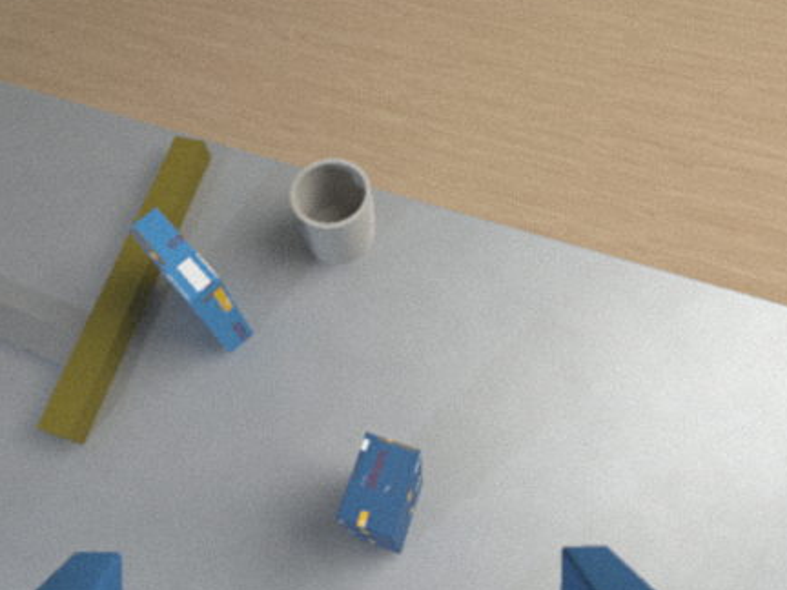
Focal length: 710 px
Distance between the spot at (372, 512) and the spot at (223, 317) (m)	0.19 m
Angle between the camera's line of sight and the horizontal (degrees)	66°
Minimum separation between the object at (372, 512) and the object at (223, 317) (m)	0.14 m
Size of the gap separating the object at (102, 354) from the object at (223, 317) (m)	0.02 m
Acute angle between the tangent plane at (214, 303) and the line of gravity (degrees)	0°
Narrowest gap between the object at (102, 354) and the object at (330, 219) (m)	0.11 m
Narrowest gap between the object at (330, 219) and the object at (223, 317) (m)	0.08 m
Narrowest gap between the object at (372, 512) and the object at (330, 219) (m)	0.16 m
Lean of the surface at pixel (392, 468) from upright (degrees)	90°
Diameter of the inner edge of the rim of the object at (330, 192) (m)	0.05 m
